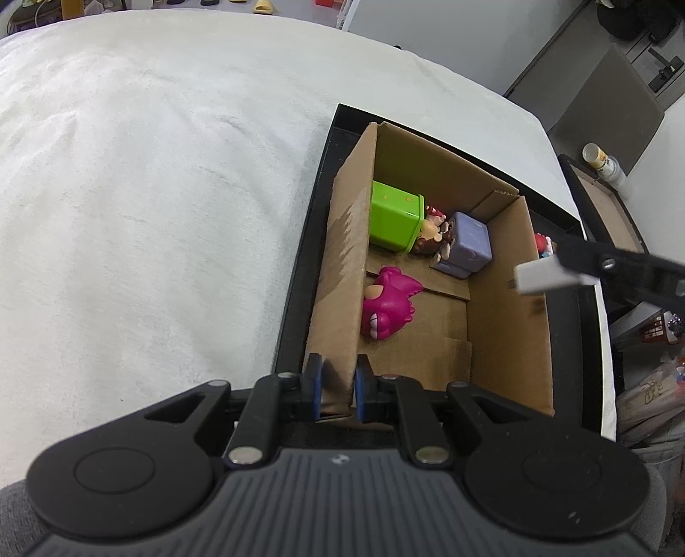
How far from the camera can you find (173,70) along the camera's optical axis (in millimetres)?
320

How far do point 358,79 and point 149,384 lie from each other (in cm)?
47.5

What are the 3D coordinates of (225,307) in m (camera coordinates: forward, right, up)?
(0.231, -0.087, -0.016)

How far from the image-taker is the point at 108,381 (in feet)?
0.603

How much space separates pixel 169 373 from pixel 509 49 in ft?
5.984

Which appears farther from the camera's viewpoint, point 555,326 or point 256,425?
point 555,326

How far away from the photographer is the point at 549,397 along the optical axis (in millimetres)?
169

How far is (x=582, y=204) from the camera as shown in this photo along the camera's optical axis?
0.527 m

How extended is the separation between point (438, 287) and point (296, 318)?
13.5 centimetres

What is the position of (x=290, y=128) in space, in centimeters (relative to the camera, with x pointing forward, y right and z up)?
(32.6, -5.6, 17.8)

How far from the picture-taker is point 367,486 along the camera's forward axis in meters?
0.051

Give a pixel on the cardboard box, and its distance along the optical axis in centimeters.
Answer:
[343,257], 18.3 centimeters

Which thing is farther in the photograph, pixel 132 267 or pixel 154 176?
pixel 154 176

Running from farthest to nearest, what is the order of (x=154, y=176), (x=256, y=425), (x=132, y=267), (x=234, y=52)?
(x=234, y=52)
(x=154, y=176)
(x=132, y=267)
(x=256, y=425)

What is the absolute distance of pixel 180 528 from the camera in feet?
0.118

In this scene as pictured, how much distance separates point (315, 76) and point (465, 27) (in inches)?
51.97

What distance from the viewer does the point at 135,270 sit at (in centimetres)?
21.7

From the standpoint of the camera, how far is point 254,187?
0.914ft
